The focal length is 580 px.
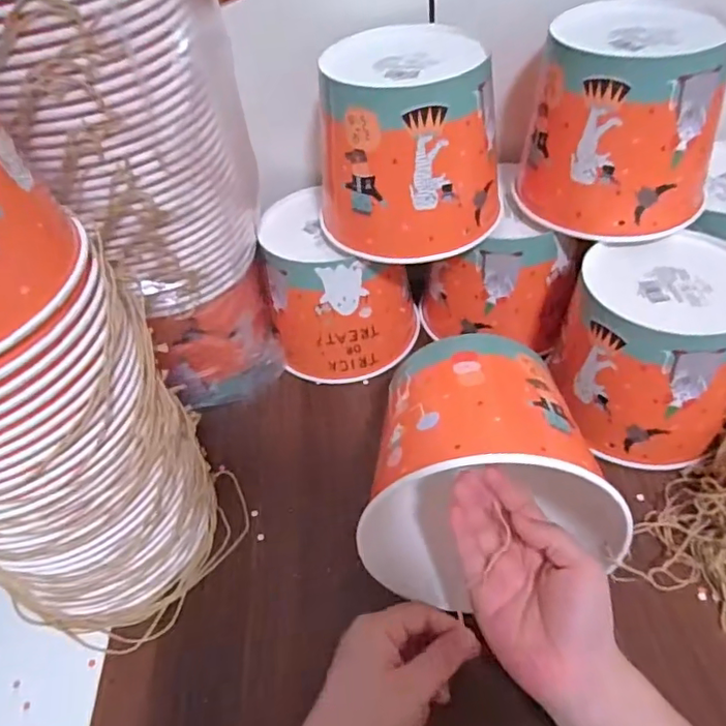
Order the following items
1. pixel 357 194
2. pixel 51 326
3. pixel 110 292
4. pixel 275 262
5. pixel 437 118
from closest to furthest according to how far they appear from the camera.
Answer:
pixel 51 326 < pixel 110 292 < pixel 437 118 < pixel 357 194 < pixel 275 262

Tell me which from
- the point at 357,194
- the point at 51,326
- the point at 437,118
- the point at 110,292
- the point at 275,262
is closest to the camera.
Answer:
the point at 51,326

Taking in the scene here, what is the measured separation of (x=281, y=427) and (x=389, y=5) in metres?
0.384

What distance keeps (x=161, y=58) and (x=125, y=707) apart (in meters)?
0.427

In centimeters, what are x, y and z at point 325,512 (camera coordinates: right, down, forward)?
(-3.2, 12.5, 48.8)

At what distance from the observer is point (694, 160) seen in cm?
45.1

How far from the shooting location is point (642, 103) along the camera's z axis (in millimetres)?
407

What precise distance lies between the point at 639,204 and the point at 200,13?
34.9 cm

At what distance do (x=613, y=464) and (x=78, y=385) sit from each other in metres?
0.410

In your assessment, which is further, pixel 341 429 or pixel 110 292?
pixel 341 429

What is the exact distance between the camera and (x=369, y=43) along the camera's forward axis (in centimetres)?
47.7

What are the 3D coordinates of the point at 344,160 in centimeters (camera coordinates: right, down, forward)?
(-1.4, -15.7, 45.2)

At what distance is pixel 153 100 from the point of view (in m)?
0.368

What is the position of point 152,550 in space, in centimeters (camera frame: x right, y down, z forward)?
(-15.3, 13.6, 42.2)

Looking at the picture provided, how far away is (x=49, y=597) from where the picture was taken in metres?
0.415

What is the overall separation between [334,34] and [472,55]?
141mm

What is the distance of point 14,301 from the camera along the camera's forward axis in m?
0.281

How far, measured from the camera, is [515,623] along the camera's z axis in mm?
342

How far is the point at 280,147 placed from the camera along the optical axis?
570mm

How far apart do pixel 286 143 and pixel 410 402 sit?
0.318m

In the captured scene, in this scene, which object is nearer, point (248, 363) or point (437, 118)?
point (437, 118)

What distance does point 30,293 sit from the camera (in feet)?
0.940

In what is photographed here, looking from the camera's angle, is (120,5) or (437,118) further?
(437,118)
